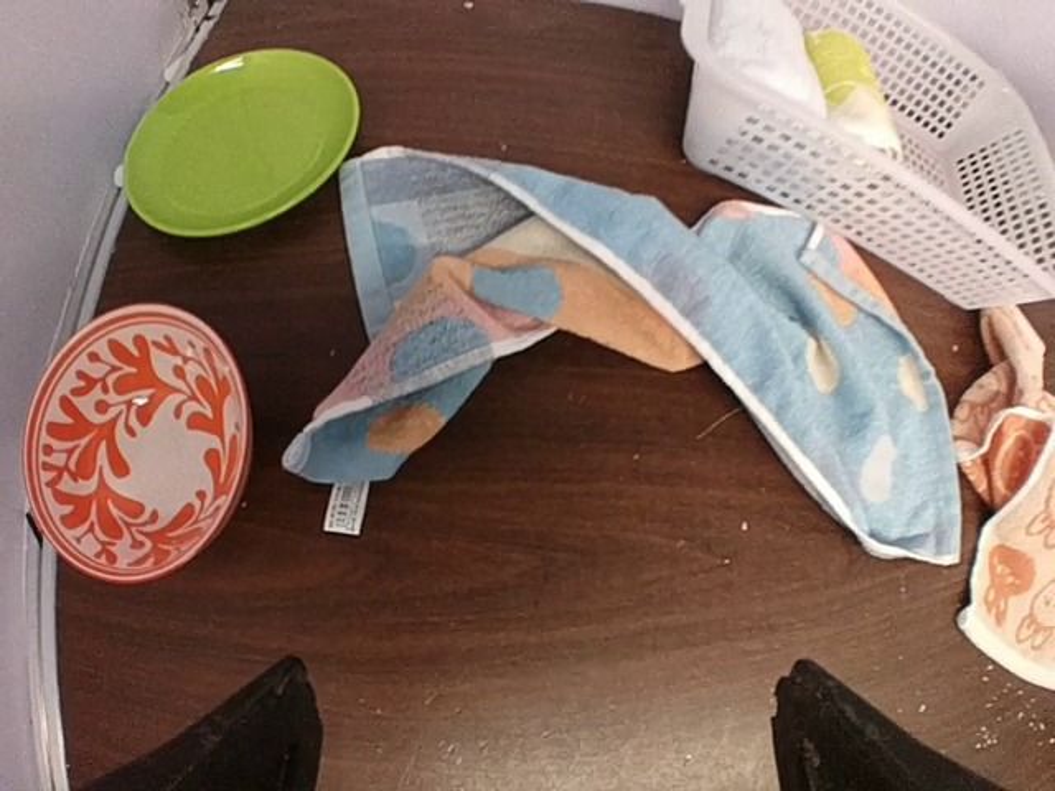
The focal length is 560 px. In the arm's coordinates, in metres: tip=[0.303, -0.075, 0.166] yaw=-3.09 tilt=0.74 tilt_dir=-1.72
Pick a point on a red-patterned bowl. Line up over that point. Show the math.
Red-patterned bowl: pixel (137, 444)
Going straight down, the gripper lands at: (484, 624)
Gap right in the picture ≈ -0.174 m
Gap up in the picture ≈ 0.071 m
Picture right, in the arm's axes = (cos(yaw), sin(yaw)) = (cos(-3.09), sin(-3.09)) = (-0.999, -0.052)
Picture up, in the arm's axes = (-sin(yaw), cos(yaw)) = (0.052, -0.999)
Move = gap right * picture right + gap up * picture up = -0.174 * (-0.999, -0.052) + 0.071 * (0.052, -0.999) = (0.178, -0.062) m
Goal = tip + move = (0.303, -0.075) + (0.178, -0.062) = (0.481, -0.137) m
Length of the move = sqrt(0.178^2 + (-0.062)^2) = 0.188 m
Lined up before the move (within 0.02 m)? 0.188 >= 0.02, so no
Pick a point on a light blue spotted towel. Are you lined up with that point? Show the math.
Light blue spotted towel: pixel (482, 256)
Going straight down, the gripper lands at: (484, 624)
Gap right in the picture ≈ -0.009 m
Gap up in the picture ≈ 0.179 m
Picture right, in the arm's axes = (cos(yaw), sin(yaw)) = (cos(-3.09), sin(-3.09)) = (-0.999, -0.052)
Picture up, in the arm's axes = (-sin(yaw), cos(yaw)) = (0.052, -0.999)
Move = gap right * picture right + gap up * picture up = -0.009 * (-0.999, -0.052) + 0.179 * (0.052, -0.999) = (0.018, -0.178) m
Goal = tip + move = (0.303, -0.075) + (0.018, -0.178) = (0.321, -0.253) m
Length of the move = sqrt(0.018^2 + (-0.178)^2) = 0.179 m
Lined up (within 0.02 m)? 0.179 >= 0.02, so no
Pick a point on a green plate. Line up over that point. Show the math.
Green plate: pixel (257, 127)
Going straight down, the gripper lands at: (484, 624)
Gap right in the picture ≈ -0.153 m
Gap up in the picture ≈ 0.267 m
Picture right, in the arm's axes = (cos(yaw), sin(yaw)) = (cos(-3.09), sin(-3.09)) = (-0.999, -0.052)
Picture up, in the arm's axes = (-sin(yaw), cos(yaw)) = (0.052, -0.999)
Move = gap right * picture right + gap up * picture up = -0.153 * (-0.999, -0.052) + 0.267 * (0.052, -0.999) = (0.167, -0.259) m
Goal = tip + move = (0.303, -0.075) + (0.167, -0.259) = (0.470, -0.334) m
Length of the move = sqrt(0.167^2 + (-0.259)^2) = 0.308 m
Lined up before the move (within 0.02 m)? 0.308 >= 0.02, so no
